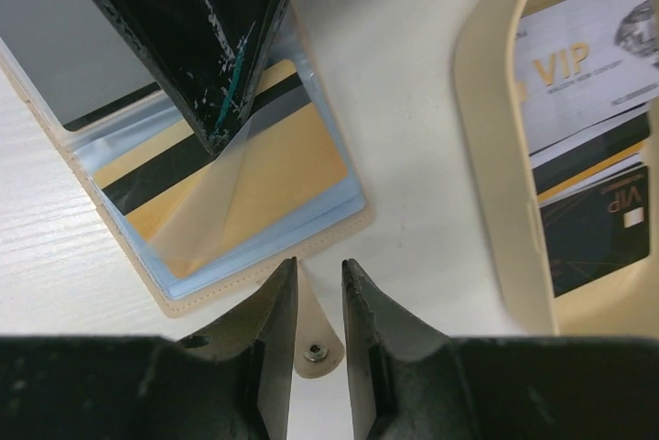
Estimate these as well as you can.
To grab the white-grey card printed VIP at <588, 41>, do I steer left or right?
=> right
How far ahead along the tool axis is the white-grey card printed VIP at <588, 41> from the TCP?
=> 3.3 in
